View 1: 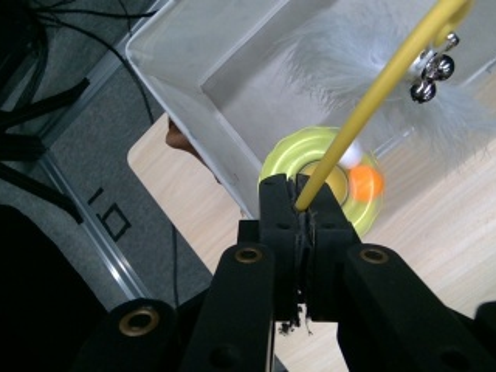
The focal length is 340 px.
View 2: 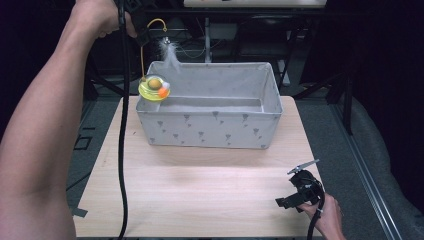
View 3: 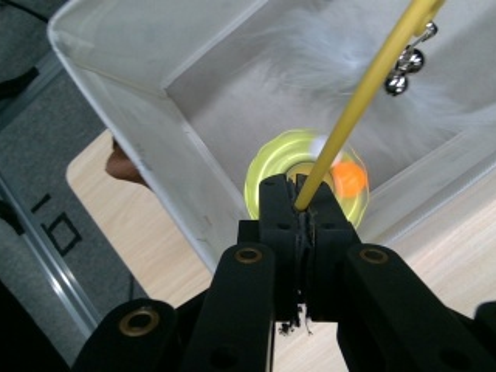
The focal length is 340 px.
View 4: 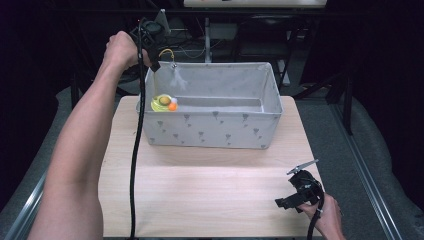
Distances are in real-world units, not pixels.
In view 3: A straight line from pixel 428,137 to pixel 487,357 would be thirty-eight centimetres long.
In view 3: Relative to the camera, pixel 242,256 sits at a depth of eight centimetres.
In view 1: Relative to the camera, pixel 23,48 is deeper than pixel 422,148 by ninety-five centimetres.
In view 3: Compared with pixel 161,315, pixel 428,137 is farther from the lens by thirty-one centimetres.
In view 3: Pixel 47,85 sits one hundred twenty centimetres from the camera.
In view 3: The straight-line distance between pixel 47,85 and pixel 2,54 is twenty-two centimetres.
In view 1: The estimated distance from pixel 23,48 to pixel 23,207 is sixty-seven centimetres.
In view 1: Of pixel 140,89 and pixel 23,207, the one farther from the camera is pixel 23,207.
